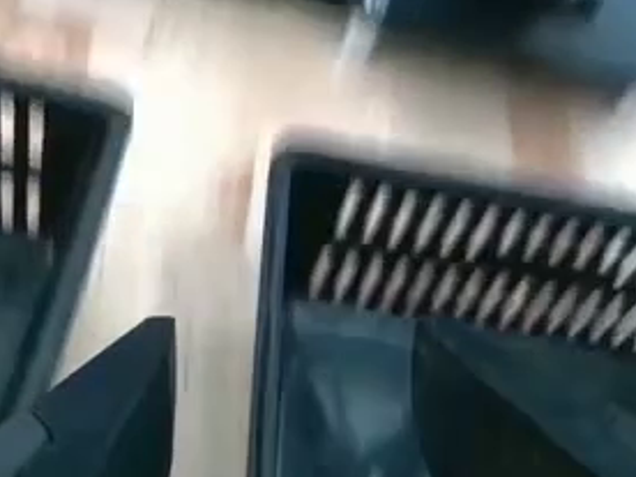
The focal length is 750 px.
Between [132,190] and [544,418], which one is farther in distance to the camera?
[132,190]

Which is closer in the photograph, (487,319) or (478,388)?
(478,388)

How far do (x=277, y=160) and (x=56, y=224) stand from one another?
64 mm

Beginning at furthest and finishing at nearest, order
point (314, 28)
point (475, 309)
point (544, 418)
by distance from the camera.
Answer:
point (314, 28) > point (475, 309) > point (544, 418)

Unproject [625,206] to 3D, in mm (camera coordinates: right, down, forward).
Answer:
(77, -8, 200)

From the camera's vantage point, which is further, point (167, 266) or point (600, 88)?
point (600, 88)

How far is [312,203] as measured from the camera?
19.1 centimetres

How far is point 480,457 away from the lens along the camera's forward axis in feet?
0.28

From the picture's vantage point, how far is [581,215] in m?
0.20

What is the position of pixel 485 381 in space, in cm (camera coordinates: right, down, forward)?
(1.8, 1.6, 8.6)

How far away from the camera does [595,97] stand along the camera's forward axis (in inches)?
12.10

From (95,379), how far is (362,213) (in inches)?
4.84

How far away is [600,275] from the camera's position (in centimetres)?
21.5

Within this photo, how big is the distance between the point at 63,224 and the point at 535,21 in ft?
0.61

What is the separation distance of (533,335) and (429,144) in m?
0.08

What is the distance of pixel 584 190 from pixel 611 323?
64 millimetres

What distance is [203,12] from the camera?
275 mm

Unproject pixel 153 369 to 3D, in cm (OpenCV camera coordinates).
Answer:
(-1.9, 1.5, 8.4)

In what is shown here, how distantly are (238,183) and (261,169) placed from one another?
1.0 cm

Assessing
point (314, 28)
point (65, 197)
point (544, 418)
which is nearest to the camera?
point (544, 418)

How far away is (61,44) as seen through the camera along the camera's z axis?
0.25m

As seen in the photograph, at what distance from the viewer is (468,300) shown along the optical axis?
221mm

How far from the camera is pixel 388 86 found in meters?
0.28
